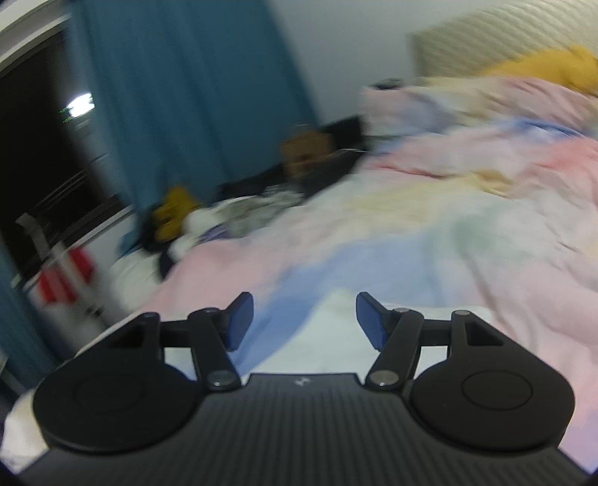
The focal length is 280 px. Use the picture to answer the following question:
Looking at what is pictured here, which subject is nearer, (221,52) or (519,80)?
(519,80)

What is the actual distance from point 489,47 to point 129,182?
1848 mm

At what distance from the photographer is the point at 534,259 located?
27.5 centimetres

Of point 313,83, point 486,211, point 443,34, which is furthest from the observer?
point 313,83

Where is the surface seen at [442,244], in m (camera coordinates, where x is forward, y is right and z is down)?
(0.412, 0.224, 0.016)

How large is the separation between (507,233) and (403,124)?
0.677m

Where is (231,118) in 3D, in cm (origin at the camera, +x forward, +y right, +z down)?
(164.8, -47.4, -75.0)

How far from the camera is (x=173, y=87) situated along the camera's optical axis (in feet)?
4.667

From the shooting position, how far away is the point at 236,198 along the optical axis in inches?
51.94

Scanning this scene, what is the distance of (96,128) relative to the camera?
1155 millimetres

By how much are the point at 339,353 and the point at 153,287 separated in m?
0.990

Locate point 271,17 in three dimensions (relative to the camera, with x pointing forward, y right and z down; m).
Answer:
(1.611, -0.248, -1.633)

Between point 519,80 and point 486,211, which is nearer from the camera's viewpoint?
point 486,211

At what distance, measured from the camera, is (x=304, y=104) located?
189.1cm

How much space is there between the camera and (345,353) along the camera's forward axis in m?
0.322

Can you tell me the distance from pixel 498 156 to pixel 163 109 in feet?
5.558

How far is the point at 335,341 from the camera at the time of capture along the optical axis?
0.340 m

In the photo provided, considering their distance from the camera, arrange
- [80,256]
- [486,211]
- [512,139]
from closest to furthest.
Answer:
[486,211] → [512,139] → [80,256]

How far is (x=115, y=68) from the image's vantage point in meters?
1.171

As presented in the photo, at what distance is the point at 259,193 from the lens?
1.593 meters

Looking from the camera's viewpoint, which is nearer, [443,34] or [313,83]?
[443,34]

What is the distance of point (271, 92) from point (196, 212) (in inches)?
42.35

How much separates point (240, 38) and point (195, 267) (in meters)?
1.733
